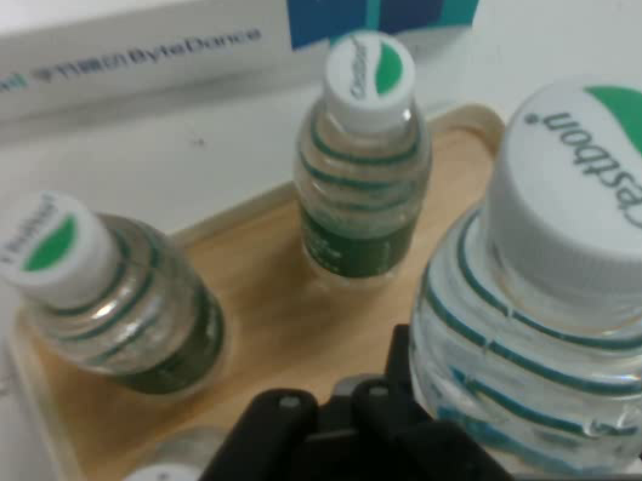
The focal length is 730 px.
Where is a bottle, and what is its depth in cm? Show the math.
Location: (362, 165)
Opposite edges: (296, 159), (430, 159)
Size in the image = 430 - 296 = 134 px
True size: about 5.4 cm
Depth = focal length * true size / size in the image = 730 * 5.4 / 134 = 29.4 cm
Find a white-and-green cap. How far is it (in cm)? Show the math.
Location: (370, 68)
Opposite edges: (369, 32), (369, 132)
Size in the image = 132 - 32 = 100 px
True size: about 3.5 cm
Depth = focal length * true size / size in the image = 730 * 3.5 / 100 = 25.6 cm
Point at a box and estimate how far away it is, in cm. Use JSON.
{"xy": [109, 17], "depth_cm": 37.4}
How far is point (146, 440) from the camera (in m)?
0.383
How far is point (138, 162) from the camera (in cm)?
43.4
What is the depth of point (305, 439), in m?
0.124
